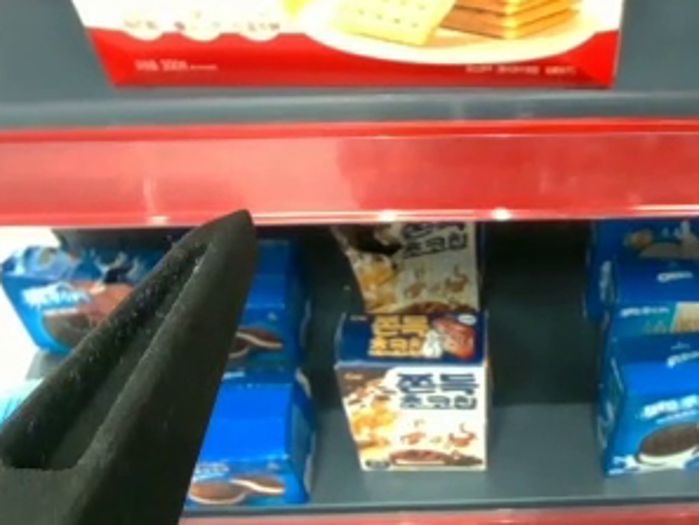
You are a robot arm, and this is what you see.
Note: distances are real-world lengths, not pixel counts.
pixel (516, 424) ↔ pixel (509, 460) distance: 0.033 meters
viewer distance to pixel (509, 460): 0.634 meters
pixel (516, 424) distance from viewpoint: 0.653 meters
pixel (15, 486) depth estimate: 0.083 meters
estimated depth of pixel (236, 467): 0.596 meters
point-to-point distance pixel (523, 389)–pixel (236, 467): 0.252 meters
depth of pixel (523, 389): 0.672 meters
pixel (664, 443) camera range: 0.570 meters
